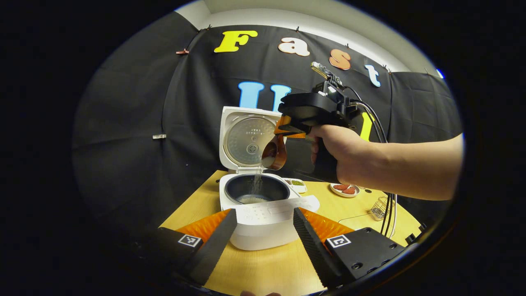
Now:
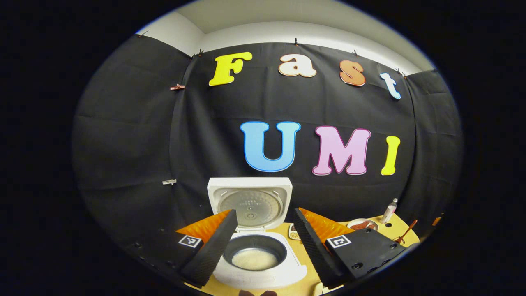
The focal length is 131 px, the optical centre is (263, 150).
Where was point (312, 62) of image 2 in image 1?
[307, 46]
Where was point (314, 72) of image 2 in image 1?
[308, 53]
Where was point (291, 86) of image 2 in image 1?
[287, 60]
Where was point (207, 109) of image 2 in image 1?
[209, 70]
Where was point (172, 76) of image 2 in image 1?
[180, 43]
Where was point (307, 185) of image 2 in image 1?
[295, 142]
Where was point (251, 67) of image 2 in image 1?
[255, 42]
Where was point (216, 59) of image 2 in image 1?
[224, 33]
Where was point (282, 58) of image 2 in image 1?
[282, 39]
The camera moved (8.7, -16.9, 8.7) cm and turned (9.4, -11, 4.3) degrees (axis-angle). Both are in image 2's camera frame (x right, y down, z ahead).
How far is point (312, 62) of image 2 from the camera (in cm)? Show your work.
Match in image 1: (307, 46)
Lens distortion: too large to triangulate
Depth by eye ≈ 60.4 cm
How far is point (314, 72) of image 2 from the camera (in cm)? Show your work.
Match in image 1: (308, 53)
Lens distortion: too large to triangulate
Depth by eye ≈ 61.0 cm
